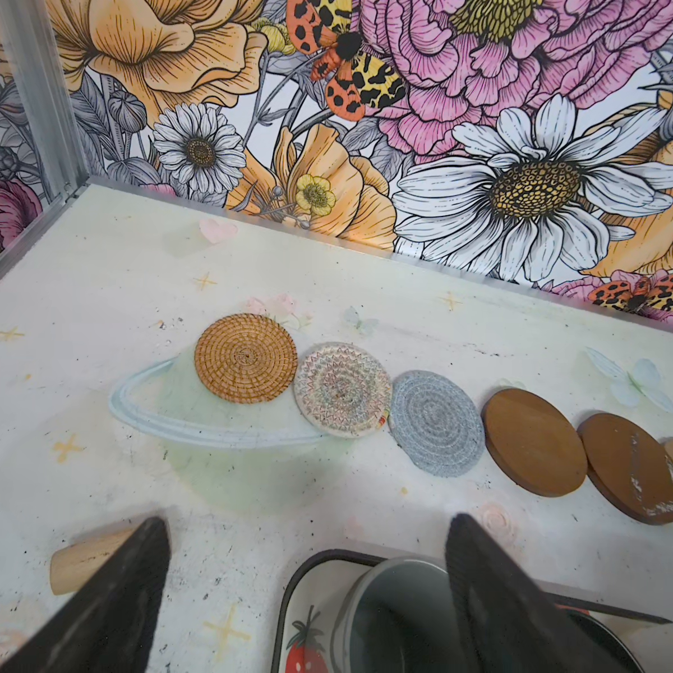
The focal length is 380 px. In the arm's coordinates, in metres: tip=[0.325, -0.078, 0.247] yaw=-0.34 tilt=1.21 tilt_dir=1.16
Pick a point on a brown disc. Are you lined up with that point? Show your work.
Brown disc: pixel (534, 445)
Where the gripper would land if lowered vertically: (242, 638)
Offset right in the picture ≈ 0.284 m
Offset up in the picture ≈ 0.150 m
Picture right, in the arm's axes = (cos(yaw), sin(yaw)) = (cos(-0.34), sin(-0.34)) = (0.943, -0.333)
Picture up, in the arm's axes = (-sin(yaw), cos(yaw)) = (0.333, 0.943)
Move = offset right · picture right + offset up · picture up = 0.284 · (0.943, -0.333) + 0.150 · (0.333, 0.943) = (0.318, 0.047) m
New position = tip + move = (0.325, -0.078) + (0.318, 0.047) = (0.643, -0.031) m
Length of the move = √(0.318² + 0.047²) = 0.321 m
Lined up (within 0.02 m)? 0.321 ≥ 0.02, so no
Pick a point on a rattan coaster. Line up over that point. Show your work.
Rattan coaster: pixel (247, 354)
Where the gripper would land if lowered vertically: (242, 638)
Offset right in the picture ≈ -0.022 m
Offset up in the picture ≈ 0.224 m
Picture right, in the arm's axes = (cos(yaw), sin(yaw)) = (cos(-0.34), sin(-0.34)) = (0.943, -0.333)
Picture up, in the arm's axes = (-sin(yaw), cos(yaw)) = (0.333, 0.943)
Move = offset right · picture right + offset up · picture up = -0.022 · (0.943, -0.333) + 0.224 · (0.333, 0.943) = (0.054, 0.219) m
New position = tip + move = (0.325, -0.078) + (0.054, 0.219) = (0.379, 0.141) m
Length of the move = √(0.054² + 0.219²) = 0.226 m
Lined up to begin with (within 0.02 m)? 0.226 ≥ 0.02, so no
